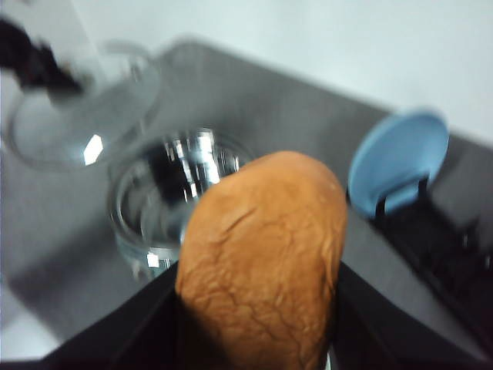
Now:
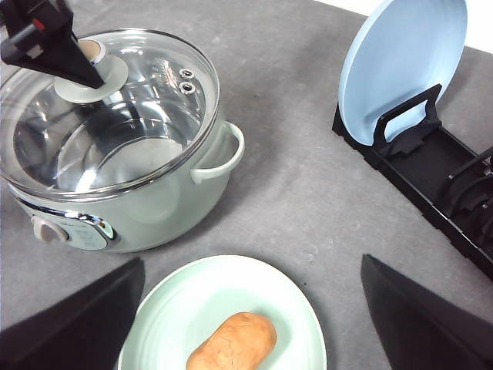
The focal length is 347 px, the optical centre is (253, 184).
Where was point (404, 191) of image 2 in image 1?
[399, 251]
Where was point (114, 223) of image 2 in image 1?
hidden
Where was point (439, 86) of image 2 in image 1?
[428, 172]
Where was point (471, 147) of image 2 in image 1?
[456, 218]
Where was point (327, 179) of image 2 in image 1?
hidden
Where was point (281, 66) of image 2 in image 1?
[307, 140]
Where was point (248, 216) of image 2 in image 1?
hidden
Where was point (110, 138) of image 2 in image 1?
[178, 198]
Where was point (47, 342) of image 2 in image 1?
on the gripper
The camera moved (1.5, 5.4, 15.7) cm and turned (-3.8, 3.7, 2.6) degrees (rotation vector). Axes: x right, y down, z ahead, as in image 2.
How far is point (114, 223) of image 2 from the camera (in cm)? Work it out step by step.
Match in image 1: hidden, so can't triangulate
Estimated depth ≈ 34.5 cm
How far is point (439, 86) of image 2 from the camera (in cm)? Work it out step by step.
Match in image 1: (428, 172)
Lens distortion: small
With the camera's turn undone = (428, 172) rotated by (3.8, -3.7, -2.6) degrees = (400, 142)
Shift in y = 142 − 86 = 56 px
Pixels from centre = 142 − 184 = -42 px
Depth = (focal length × move down − pixels from centre × move ahead) / shift = (347 × 5.4 − (-42) × 15.7) / 56 = (1873.8 − (-659.4)) / 56 = 2533.2 / 56 = 45.2 cm
